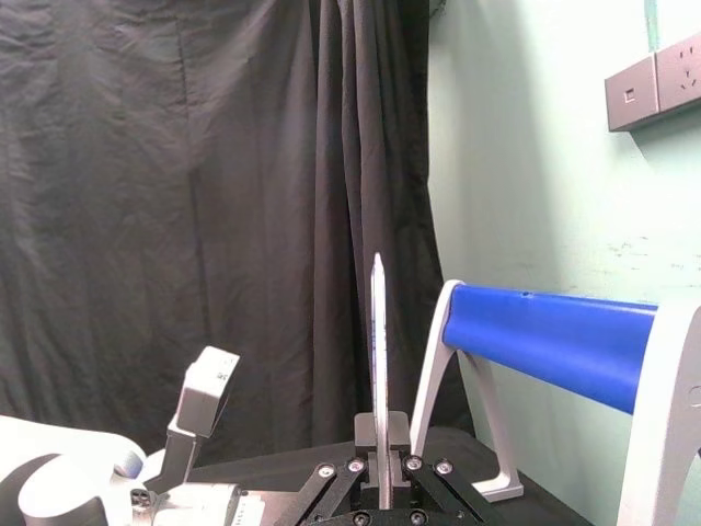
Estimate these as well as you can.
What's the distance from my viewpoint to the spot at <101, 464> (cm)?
32.8
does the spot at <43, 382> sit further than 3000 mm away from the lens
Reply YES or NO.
NO
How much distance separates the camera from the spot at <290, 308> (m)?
1.183
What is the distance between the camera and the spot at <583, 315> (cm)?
31.1
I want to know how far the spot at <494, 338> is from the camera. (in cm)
40.9
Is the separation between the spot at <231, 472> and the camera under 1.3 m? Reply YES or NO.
YES
